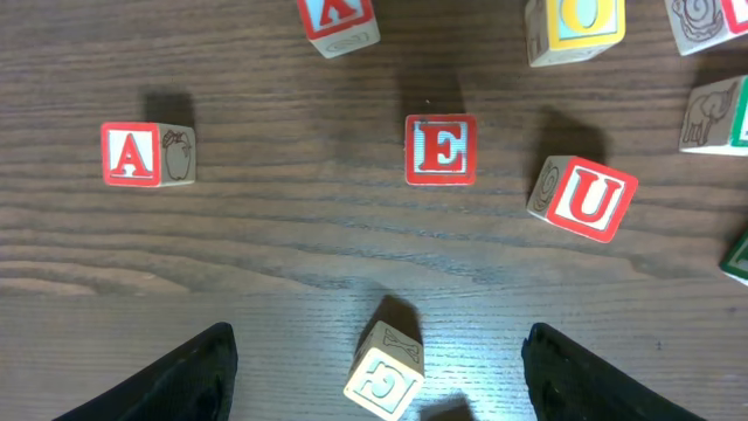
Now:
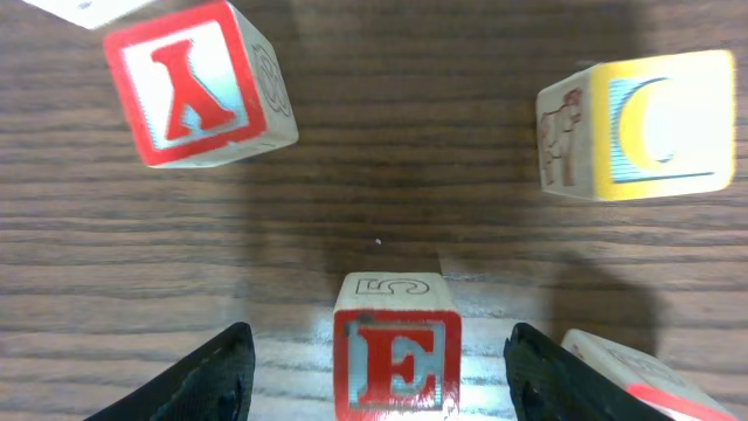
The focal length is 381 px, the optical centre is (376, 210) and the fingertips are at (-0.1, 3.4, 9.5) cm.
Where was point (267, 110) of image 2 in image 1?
[371, 9]
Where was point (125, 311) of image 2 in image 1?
[271, 152]
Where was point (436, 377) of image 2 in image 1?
[462, 154]
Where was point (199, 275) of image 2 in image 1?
[317, 126]
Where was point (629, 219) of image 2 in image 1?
[584, 84]
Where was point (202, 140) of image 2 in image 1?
[338, 25]
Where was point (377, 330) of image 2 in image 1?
[430, 126]
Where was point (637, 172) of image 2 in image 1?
[573, 33]
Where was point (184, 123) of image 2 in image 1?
[329, 16]
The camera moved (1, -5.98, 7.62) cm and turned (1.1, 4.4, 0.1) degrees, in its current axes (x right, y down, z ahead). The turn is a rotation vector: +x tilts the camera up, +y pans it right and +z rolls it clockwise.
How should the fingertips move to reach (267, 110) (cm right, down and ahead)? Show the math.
In image 1: (371, 9)
Lens distortion: small
Corrected for the turn = (371, 9) rotated by (-1.1, -4.4, -0.1) degrees = (341, 18)
Disparity in y = 18 - 110 = -92 px
Pixels from centre = 18 - 210 = -192 px
Depth = (focal length × move down - pixels from centre × move ahead) / disparity = (381 × (-5.98) - (-192) × 7.62) / (-92) = (-2278.38 - (-1463.04)) / (-92) = -815.34 / (-92) = 8.9 cm
Right of the camera = (x - centre x) × depth / focal length = (267 - 376) × 8.9 / 381 = -2.5 cm
Down from the camera = (y - centre y) × depth / focal length = (110 - 210) × 8.9 / 381 = -2.3 cm
Offset = (right, down, depth) - fingertips = (-2.5, -2.3, 8.9) - (-0.1, 3.4, 9.5) = (-2.4, -5.7, -0.6) cm
Is that point where the fingertips would close? no
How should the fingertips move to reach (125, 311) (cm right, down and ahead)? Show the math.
In image 1: (271, 152)
Lens distortion: small
Corrected for the turn = (271, 152) rotated by (-1.1, -4.4, -0.1) degrees = (239, 158)
Disparity in y = 158 - 311 = -153 px
Pixels from centre = 158 - 210 = -52 px
Depth = (focal length × move down - pixels from centre × move ahead) / disparity = (381 × (-5.98) - (-52) × 7.62) / (-153) = (-2278.38 - (-396.24)) / (-153) = -1882.14 / (-153) = 12.3 cm
Right of the camera = (x - centre x) × depth / focal length = (125 - 376) × 12.3 / 381 = -8.1 cm
Down from the camera = (y - centre y) × depth / focal length = (311 - 210) × 12.3 / 381 = 3.3 cm
Offset = (right, down, depth) - fingertips = (-8.1, 3.3, 12.3) - (-0.1, 3.4, 9.5) = (-8.0, -0.1, 2.8) cm
Is that point where the fingertips would close? no
